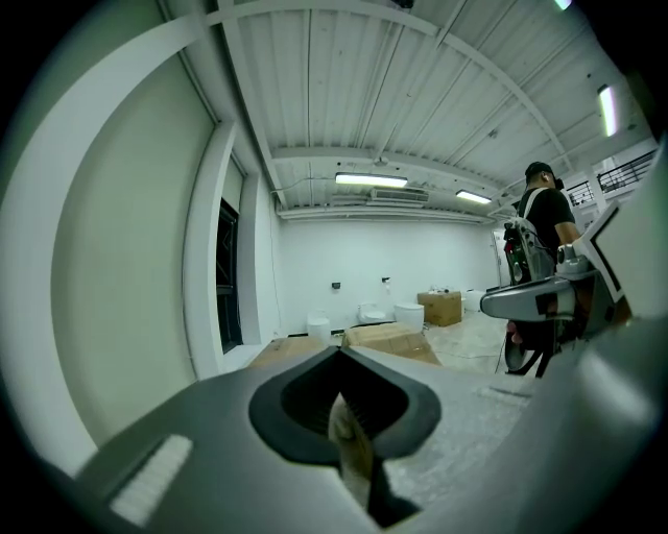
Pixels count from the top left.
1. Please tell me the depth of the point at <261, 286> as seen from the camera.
It's roughly 174.9 cm from the lens.
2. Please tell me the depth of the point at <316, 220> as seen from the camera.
It's roughly 325.0 cm from the lens.
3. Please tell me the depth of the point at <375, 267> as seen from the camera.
It's roughly 329.7 cm from the lens.
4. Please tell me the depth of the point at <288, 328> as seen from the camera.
It's roughly 286.5 cm from the lens.
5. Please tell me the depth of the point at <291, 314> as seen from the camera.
It's roughly 293.0 cm from the lens.
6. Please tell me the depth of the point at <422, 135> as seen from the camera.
It's roughly 156.0 cm from the lens.
